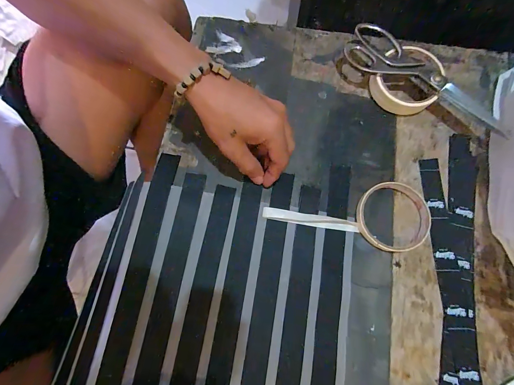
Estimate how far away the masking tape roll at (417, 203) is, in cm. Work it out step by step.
Edges: (355, 217), (431, 217)
Physical size ≈ 9.2 cm
Size in the image = 431 − 355 = 76 px
Focal length ≈ 260 px
Distance = focal length × physical size ÷ size in the image = 260 × 9.2 ÷ 76 = 31.5 cm
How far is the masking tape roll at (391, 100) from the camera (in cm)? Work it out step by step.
Edges: (380, 107), (436, 56)
Physical size ≈ 10.2 cm
Size in the image = √((436 − 380)² + (107 − 56)²) = 76 px
Distance = focal length × physical size ÷ size in the image = 260 × 10.2 ÷ 76 = 34.9 cm
